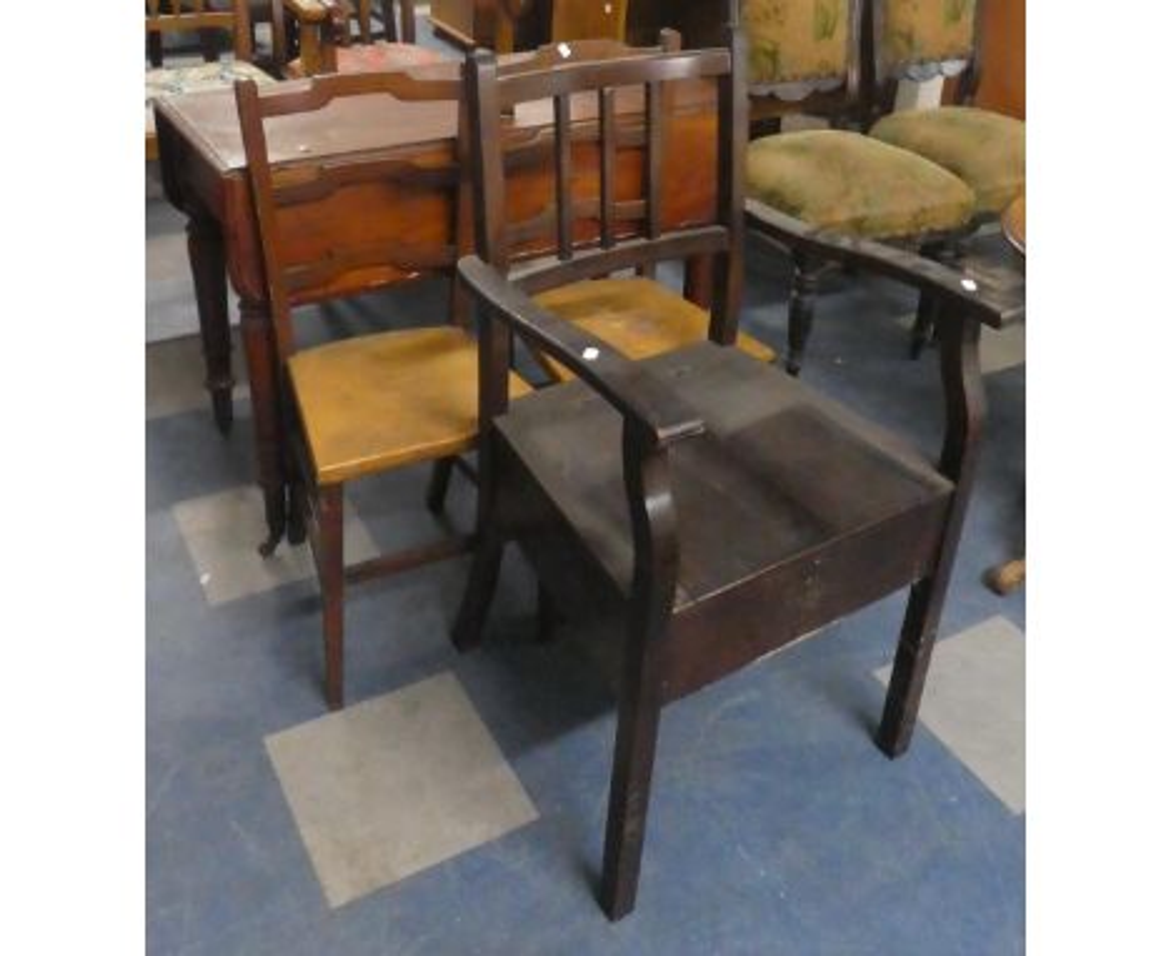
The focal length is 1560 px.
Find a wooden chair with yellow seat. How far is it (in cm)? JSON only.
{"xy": [376, 369], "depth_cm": 227.3}
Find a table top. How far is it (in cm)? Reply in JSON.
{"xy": [366, 121], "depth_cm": 238.1}
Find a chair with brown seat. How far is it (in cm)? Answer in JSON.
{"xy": [694, 444], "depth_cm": 203.6}
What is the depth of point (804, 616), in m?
1.926
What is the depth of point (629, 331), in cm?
235.1
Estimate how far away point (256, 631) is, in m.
2.392
